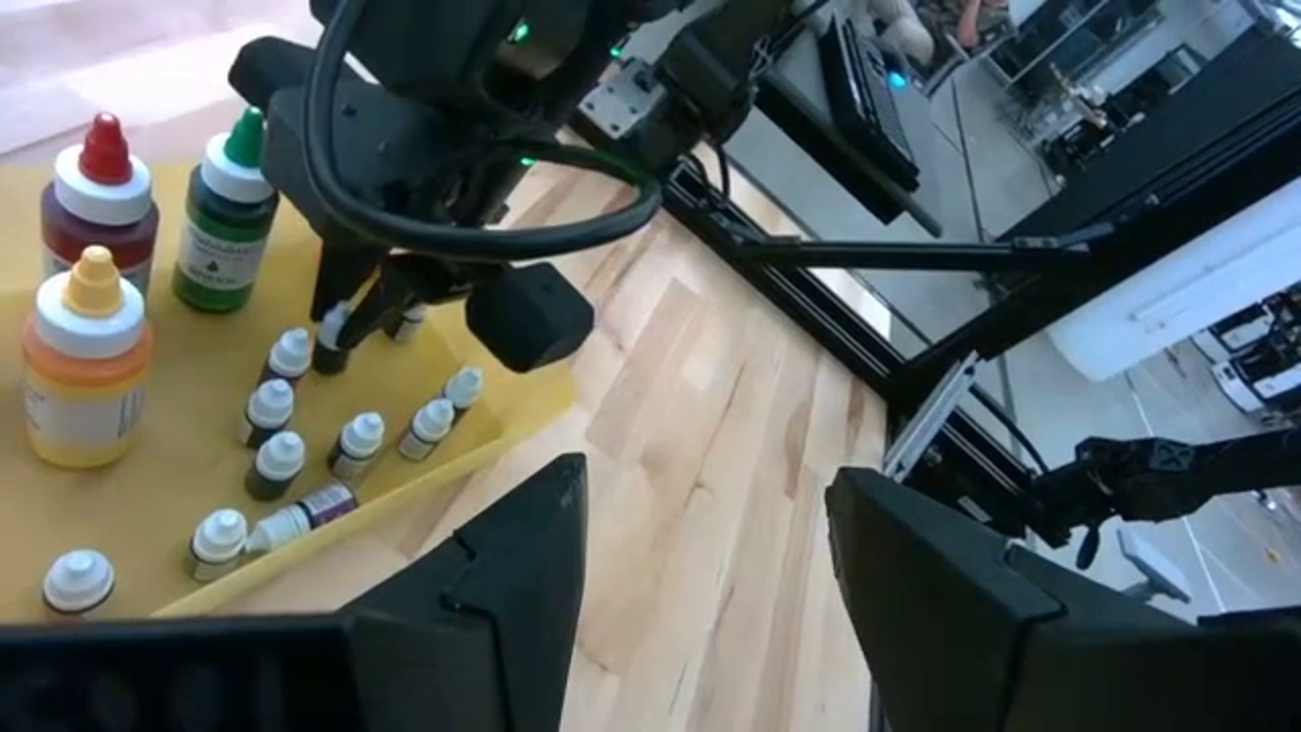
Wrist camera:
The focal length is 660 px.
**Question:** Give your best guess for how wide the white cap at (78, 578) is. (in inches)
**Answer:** 0.9

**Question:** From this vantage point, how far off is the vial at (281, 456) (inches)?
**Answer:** 11.0

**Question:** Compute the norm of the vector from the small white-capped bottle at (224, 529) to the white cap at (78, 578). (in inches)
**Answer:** 1.8

